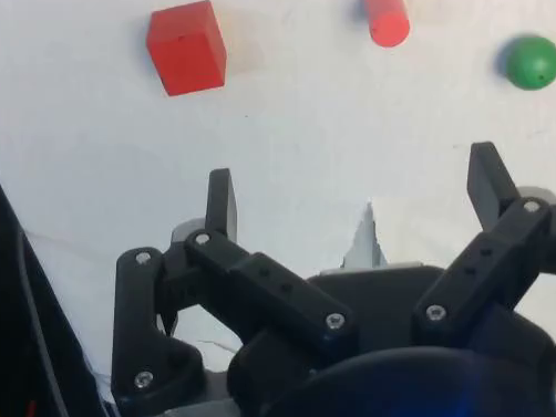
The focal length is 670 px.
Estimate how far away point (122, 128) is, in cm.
63.6
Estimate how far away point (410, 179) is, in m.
0.676
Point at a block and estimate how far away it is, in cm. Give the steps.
Pixel: (184, 40)
Opposite edges: (151, 57), (221, 40)
Size in the image = sqrt((221 - 151)^2 + (57 - 40)^2) = 72 px
True size ≈ 6.0 cm
Depth = focal length * true size / size in the image = 670 * 6.0 / 72 = 55.8 cm
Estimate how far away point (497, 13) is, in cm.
54.9
